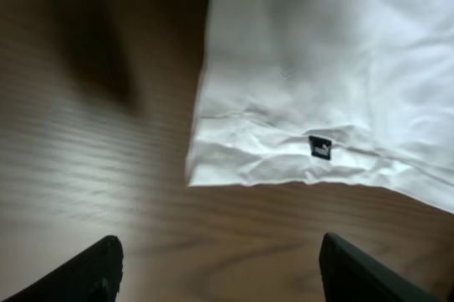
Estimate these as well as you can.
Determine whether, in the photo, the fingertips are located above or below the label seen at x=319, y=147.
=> The fingertips appear below the label seen at x=319, y=147 in the photo.
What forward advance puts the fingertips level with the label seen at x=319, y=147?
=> About 82 mm.
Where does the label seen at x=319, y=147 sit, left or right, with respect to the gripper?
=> From what I can see, right.
